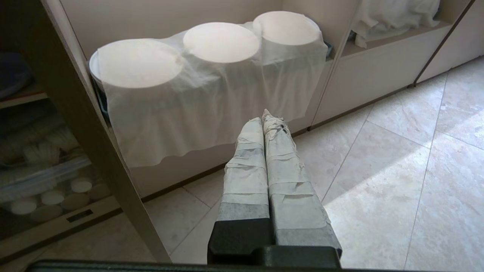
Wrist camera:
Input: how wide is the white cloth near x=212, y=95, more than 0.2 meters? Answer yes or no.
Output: Yes.
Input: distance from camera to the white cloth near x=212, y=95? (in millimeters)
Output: 741
